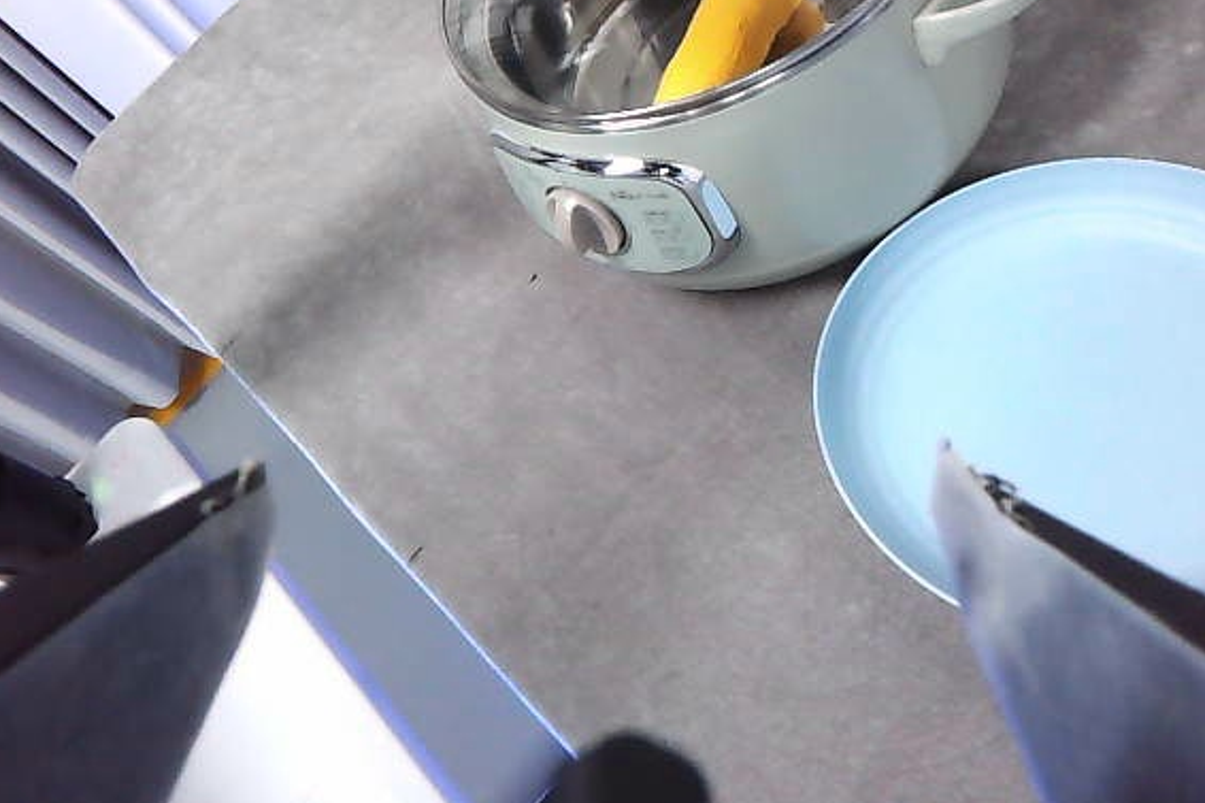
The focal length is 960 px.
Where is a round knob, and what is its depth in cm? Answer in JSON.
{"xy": [588, 226], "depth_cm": 41.0}
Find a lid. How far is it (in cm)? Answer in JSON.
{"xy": [565, 35], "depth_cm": 48.9}
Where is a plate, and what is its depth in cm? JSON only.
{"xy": [1067, 318], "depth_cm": 38.7}
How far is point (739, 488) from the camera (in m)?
0.412
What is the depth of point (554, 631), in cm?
41.1
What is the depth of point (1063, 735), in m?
0.104
